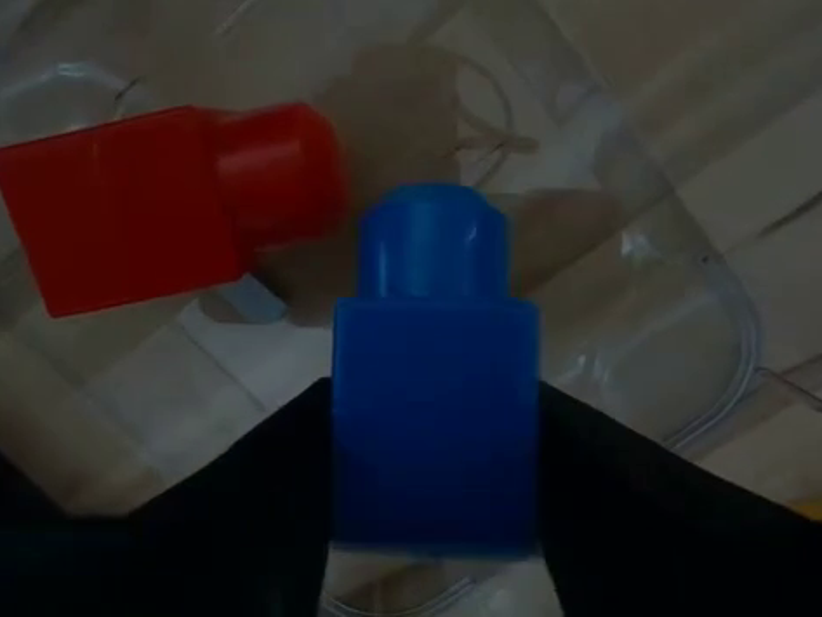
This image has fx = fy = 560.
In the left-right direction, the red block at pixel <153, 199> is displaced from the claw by 51 mm left.
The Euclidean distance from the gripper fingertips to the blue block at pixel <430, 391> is 23 mm.
